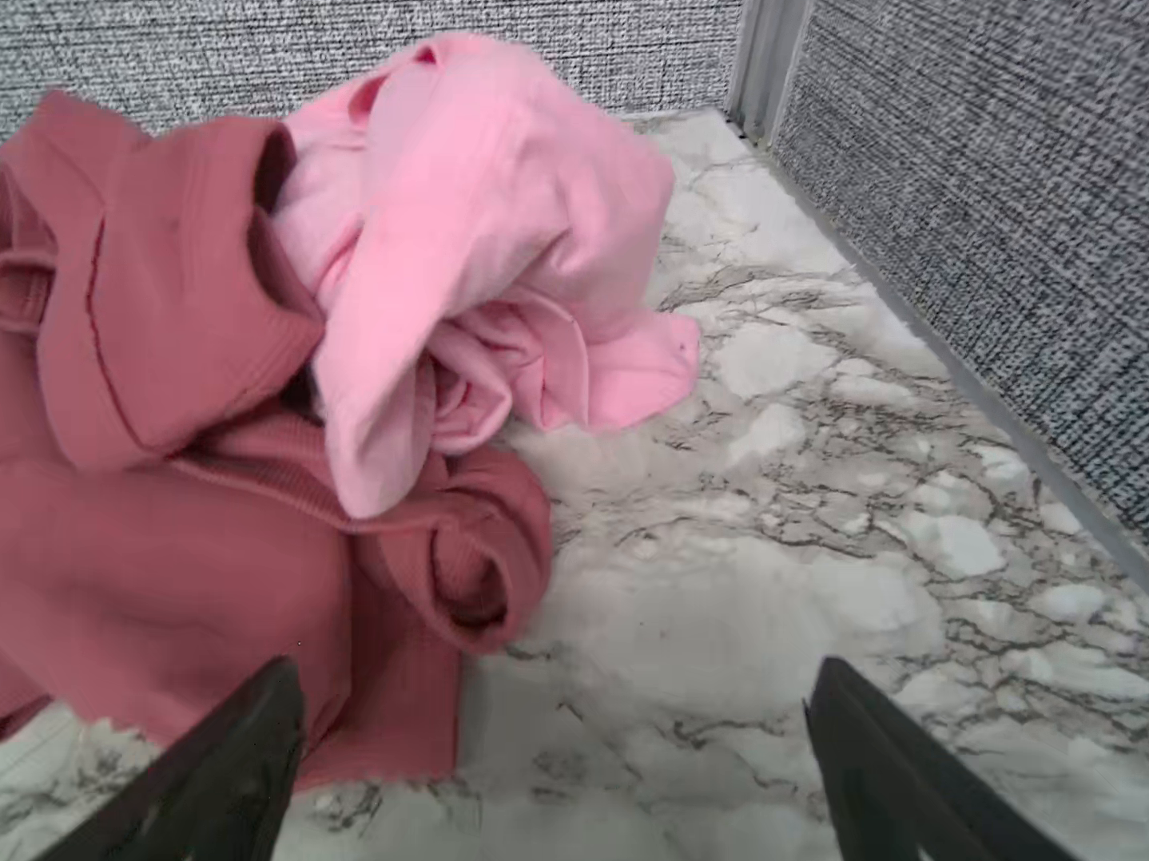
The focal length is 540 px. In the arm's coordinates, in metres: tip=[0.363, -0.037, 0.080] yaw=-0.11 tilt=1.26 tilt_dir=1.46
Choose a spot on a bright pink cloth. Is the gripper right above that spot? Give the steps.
Bright pink cloth: at (473, 201)
Where the gripper would land: (558, 783)
Gap right in the picture ≈ -0.017 m
Gap up in the picture ≈ 0.081 m
Picture right, in the arm's axes = (cos(yaw), sin(yaw)) = (cos(-0.11), sin(-0.11)) = (0.994, -0.110)
Picture up, in the arm's axes = (-sin(yaw), cos(yaw)) = (0.110, 0.994)
Move = gap right * picture right + gap up * picture up = -0.017 * (0.994, -0.110) + 0.081 * (0.110, 0.994) = (-0.008, 0.082) m
New position = tip + move = (0.363, -0.037) + (-0.008, 0.082) = (0.355, 0.045) m
Distance to move = sqrt((-0.008)^2 + 0.082^2) = 0.082 m
Lined up (within 0.02 m)? 0.082 >= 0.02, so no
